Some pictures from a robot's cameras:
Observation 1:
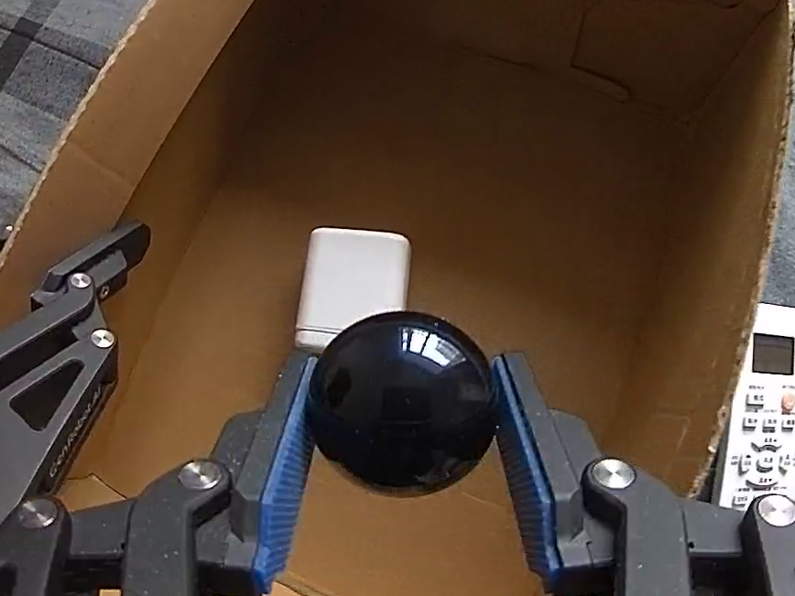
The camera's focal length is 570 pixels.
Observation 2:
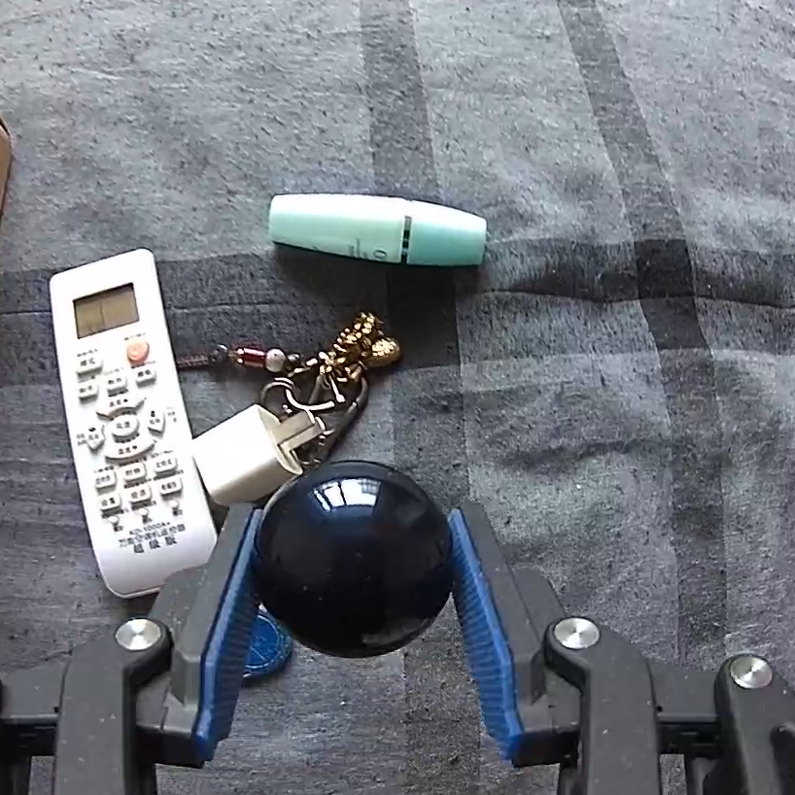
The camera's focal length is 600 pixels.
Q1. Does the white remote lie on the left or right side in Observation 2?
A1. left

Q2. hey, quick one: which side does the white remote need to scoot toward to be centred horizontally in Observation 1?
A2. left

